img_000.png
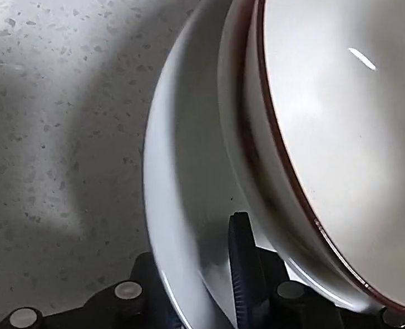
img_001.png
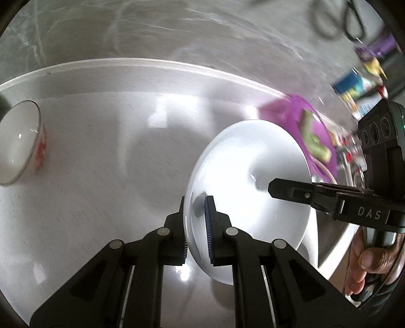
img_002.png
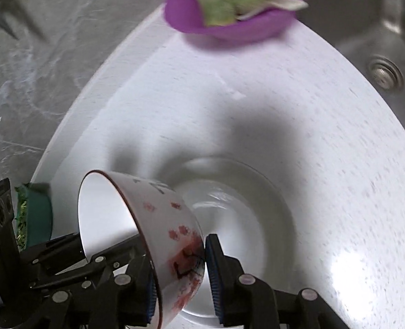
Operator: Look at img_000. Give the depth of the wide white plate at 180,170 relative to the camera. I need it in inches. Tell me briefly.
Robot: Looks like 3.8 inches.
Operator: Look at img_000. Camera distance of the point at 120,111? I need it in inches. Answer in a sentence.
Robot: The point at 120,111 sits about 5.1 inches away.
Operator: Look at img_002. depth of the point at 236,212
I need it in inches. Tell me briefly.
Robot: Roughly 9.3 inches.
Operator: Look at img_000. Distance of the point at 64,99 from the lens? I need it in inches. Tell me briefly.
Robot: Depth: 4.9 inches.
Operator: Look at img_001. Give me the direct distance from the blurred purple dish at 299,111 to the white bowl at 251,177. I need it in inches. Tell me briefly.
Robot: Just about 10.4 inches.
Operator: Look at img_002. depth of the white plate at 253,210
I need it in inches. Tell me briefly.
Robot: Looks like 8.9 inches.
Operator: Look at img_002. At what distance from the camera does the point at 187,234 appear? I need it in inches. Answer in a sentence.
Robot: The camera is 4.3 inches from the point at 187,234.
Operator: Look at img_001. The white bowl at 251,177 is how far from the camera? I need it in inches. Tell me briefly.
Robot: Roughly 6.0 inches.
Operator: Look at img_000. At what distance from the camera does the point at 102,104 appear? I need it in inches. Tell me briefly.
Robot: Depth: 5.1 inches.
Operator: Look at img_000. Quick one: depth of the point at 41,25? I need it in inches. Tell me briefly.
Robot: Around 5.0 inches.
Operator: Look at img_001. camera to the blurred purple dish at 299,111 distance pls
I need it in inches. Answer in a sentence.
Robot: It's 11.5 inches away.
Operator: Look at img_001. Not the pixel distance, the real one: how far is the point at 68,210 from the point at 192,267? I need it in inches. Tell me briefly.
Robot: ~6.8 inches
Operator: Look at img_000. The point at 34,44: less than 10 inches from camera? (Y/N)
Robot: Y
